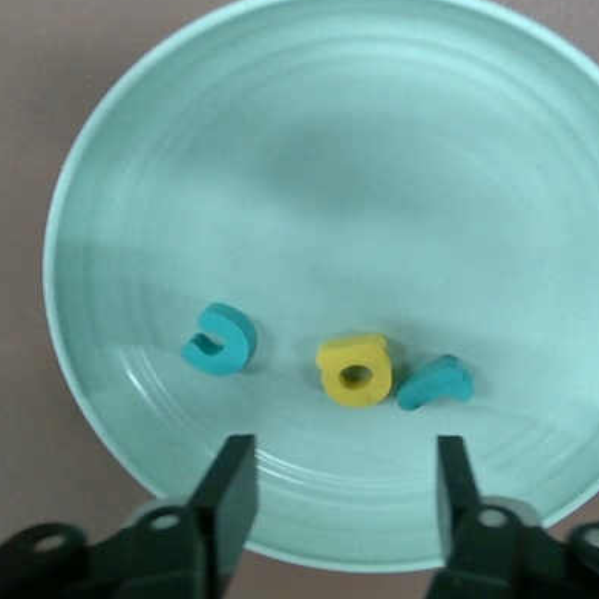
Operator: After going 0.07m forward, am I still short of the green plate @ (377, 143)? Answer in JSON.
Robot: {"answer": false}
